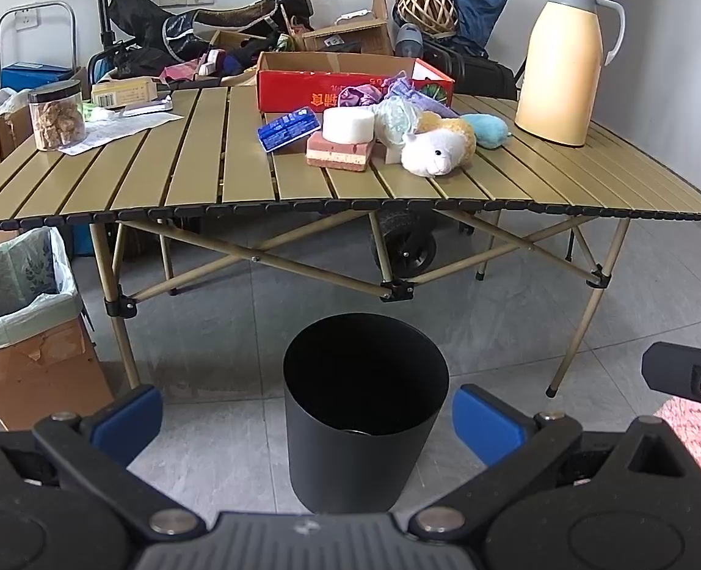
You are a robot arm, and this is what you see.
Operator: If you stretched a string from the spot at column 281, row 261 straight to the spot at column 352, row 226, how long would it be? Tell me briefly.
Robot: Estimated: 33.2 inches.
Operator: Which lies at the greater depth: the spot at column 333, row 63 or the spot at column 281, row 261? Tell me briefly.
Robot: The spot at column 333, row 63 is further away.
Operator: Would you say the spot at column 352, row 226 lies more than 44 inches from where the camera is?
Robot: Yep.
